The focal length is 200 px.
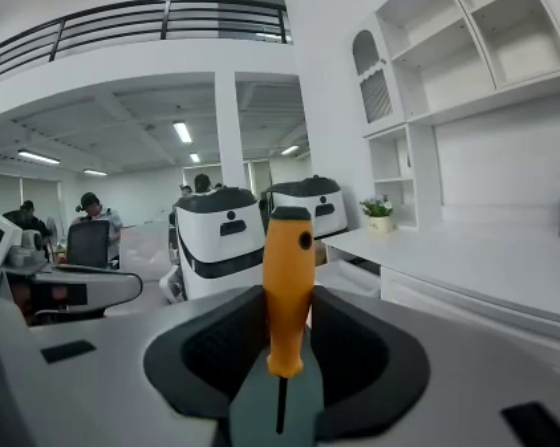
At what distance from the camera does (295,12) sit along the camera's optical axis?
1.642 m

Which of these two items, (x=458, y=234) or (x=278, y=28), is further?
(x=278, y=28)

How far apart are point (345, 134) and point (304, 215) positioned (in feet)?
5.306

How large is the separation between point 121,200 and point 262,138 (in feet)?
12.395

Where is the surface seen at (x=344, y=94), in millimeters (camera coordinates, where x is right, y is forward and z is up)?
(509, 1336, 1009)

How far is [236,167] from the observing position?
1902 millimetres

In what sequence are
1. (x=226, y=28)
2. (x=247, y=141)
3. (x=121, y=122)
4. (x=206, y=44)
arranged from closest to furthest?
(x=206, y=44) < (x=226, y=28) < (x=121, y=122) < (x=247, y=141)

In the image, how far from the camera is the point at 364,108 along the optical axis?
91.5 cm

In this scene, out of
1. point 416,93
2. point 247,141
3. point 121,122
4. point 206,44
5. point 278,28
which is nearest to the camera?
point 416,93

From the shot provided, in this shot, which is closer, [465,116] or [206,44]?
[465,116]

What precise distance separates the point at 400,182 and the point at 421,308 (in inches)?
33.58

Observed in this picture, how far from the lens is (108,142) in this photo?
3.335 metres

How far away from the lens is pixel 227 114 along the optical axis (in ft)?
5.923

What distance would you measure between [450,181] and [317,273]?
2.669 ft

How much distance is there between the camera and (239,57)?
171.9 centimetres

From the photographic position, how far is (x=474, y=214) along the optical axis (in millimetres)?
707

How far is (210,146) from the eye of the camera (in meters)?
4.150

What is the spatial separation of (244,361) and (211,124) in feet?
13.648

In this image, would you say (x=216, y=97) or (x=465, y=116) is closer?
(x=465, y=116)

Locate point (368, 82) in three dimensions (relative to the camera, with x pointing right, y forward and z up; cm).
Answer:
(46.0, 83.0, 72.3)

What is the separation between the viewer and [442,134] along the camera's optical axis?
76.0cm

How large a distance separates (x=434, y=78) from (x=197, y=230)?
1.522 m

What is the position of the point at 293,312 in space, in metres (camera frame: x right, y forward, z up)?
(0.007, 0.105, -0.048)
